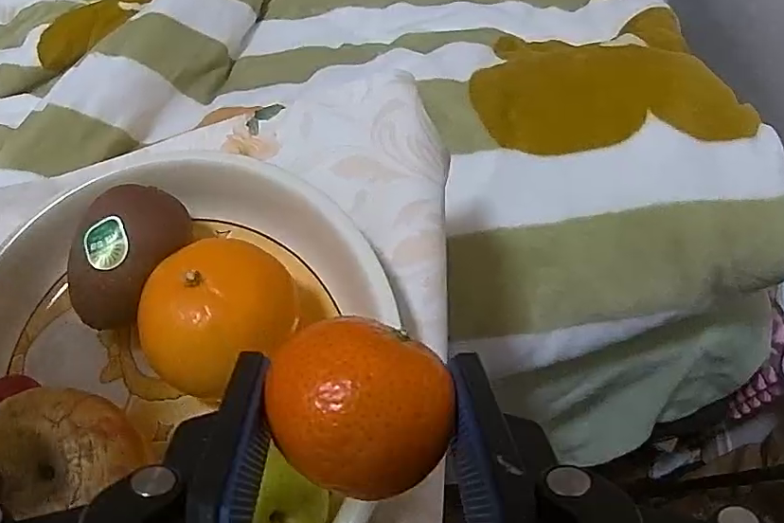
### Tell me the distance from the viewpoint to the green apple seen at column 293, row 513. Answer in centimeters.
15.1 centimeters

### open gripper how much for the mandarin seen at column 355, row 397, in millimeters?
36 millimeters

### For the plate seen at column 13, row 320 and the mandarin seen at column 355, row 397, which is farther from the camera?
the plate

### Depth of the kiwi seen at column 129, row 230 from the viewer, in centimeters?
21.1 centimeters

